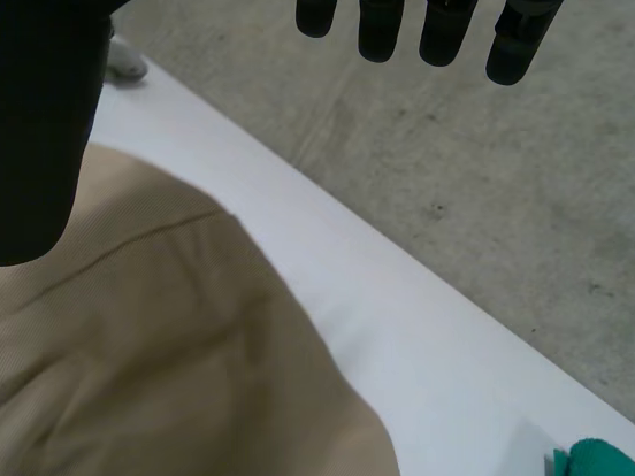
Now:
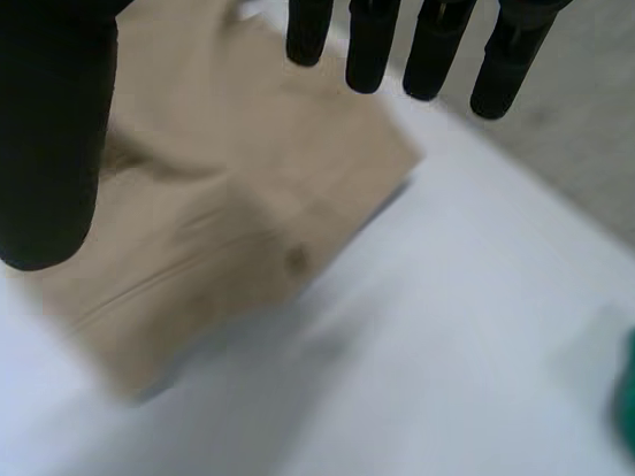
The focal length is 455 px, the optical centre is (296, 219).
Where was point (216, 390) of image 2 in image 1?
out of view
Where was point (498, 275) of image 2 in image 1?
[395, 409]
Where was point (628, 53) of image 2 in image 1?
[511, 151]
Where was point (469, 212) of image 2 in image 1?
[363, 324]
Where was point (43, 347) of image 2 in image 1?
out of view
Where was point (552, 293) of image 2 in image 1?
[459, 424]
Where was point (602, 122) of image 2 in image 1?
[495, 217]
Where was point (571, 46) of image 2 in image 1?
[458, 142]
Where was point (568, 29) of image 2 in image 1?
[454, 126]
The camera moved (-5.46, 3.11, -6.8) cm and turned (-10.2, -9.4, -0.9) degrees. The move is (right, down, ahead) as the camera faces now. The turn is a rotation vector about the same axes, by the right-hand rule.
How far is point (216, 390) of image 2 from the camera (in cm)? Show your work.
Same point in image 1: out of view, so can't triangulate
Depth ≈ 22.7 cm
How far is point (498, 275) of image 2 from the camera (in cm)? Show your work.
Same point in image 1: (395, 409)
Lens distortion: small
With the camera's turn undone = (395, 409) rotated by (10.2, 9.4, 0.9) degrees = (466, 328)
Parallax in y = 328 - 275 = 53 px
Pixels from centre = 328 - 219 = 109 px
Depth = (focal length * move down - pixels from centre * move ahead) / parallax = (455 * 3.11 - 109 * (-6.8)) / 53 = (1415.05 - (-741.2)) / 53 = 2156.25 / 53 = 40.7 cm
